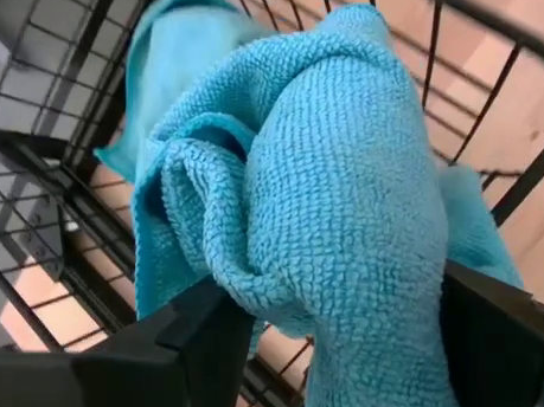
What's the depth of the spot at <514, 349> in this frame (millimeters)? 62
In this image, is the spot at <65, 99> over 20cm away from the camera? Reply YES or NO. YES
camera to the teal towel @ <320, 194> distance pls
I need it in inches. 3.0
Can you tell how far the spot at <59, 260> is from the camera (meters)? 0.333
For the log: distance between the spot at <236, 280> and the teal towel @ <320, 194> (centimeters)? 2.4
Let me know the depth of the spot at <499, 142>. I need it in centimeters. 22.1
